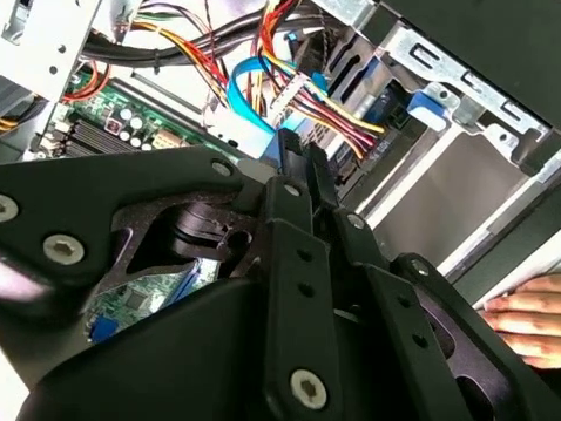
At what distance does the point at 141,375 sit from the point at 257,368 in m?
0.016

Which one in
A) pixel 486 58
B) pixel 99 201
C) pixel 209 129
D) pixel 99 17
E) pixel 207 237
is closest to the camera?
pixel 99 201

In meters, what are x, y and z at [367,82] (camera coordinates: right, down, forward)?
(0.042, -0.062, 0.223)

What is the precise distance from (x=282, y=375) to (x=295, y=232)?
39 mm

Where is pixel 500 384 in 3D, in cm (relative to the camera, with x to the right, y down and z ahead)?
(4.5, 3.6, 9.7)

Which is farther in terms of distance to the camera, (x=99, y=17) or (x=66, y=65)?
(x=99, y=17)

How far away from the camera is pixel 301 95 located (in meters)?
0.189

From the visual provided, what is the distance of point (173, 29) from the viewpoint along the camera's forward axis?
31.5 cm

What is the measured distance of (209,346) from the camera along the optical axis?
7.3 cm

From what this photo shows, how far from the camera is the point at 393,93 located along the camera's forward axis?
0.209 meters

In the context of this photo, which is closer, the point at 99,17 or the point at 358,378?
the point at 358,378

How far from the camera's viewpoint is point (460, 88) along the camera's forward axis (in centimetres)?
18.5

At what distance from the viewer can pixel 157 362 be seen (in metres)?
0.066

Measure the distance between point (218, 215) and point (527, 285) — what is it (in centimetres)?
42.6

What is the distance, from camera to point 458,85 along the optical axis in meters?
0.184

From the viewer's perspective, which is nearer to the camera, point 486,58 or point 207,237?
point 207,237

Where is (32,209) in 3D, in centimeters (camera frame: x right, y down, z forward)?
(-3.9, 0.0, 7.2)

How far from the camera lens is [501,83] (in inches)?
7.07

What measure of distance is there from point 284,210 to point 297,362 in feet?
0.164

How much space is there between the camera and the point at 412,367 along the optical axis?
7.9 cm

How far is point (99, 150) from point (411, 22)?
269 millimetres

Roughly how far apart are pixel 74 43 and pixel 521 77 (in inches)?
6.86

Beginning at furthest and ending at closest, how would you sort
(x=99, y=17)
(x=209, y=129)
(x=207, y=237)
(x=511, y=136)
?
(x=209, y=129), (x=99, y=17), (x=511, y=136), (x=207, y=237)
